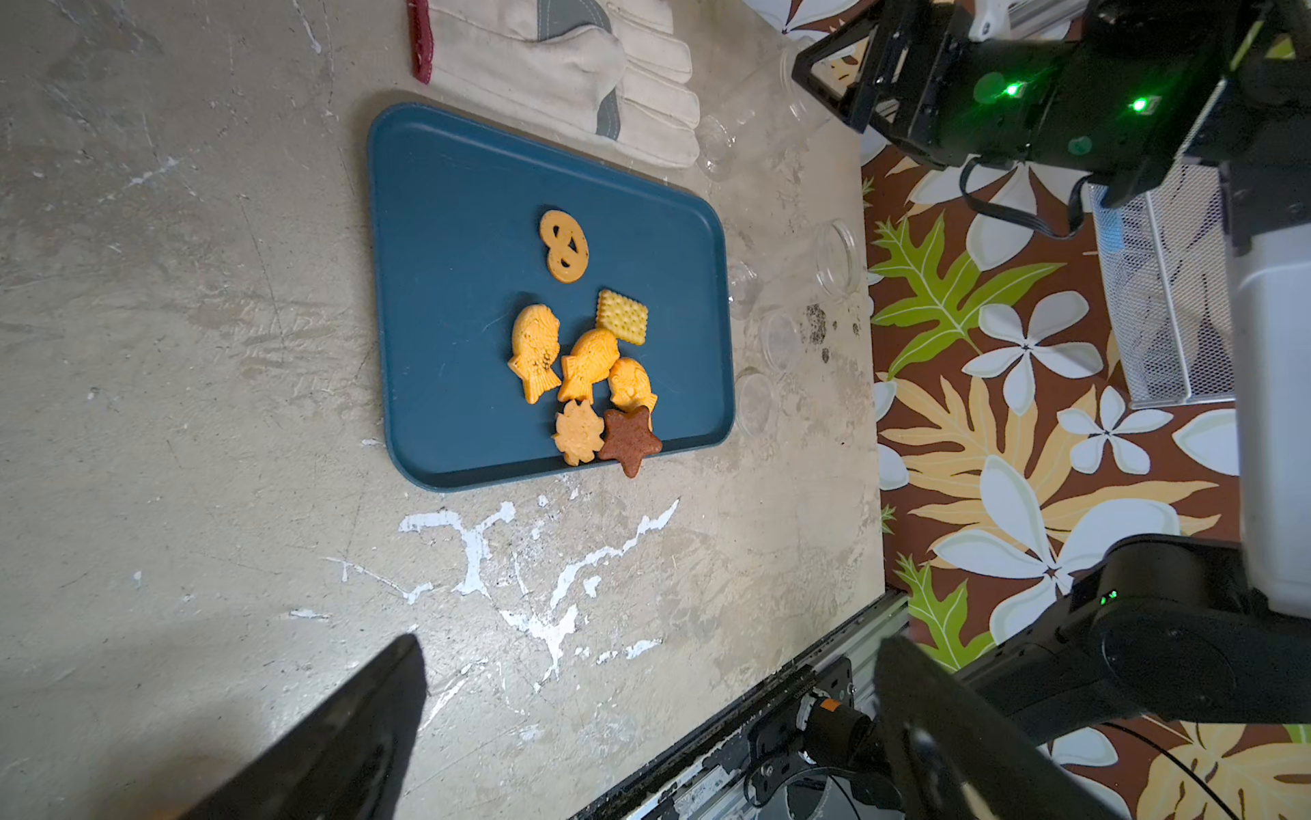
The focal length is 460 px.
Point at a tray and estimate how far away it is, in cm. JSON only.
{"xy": [440, 214], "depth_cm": 29.0}
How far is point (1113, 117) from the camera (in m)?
0.229
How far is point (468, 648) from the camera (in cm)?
29.6
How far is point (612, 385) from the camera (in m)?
0.360
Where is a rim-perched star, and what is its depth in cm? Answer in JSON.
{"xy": [630, 442], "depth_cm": 35.2}
